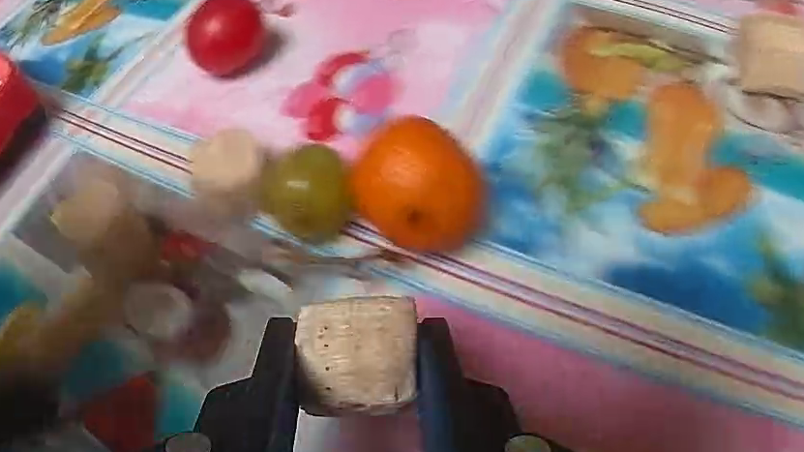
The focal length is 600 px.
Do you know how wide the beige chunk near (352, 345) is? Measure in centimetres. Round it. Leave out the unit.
2
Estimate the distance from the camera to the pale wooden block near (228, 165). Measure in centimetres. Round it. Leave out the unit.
17
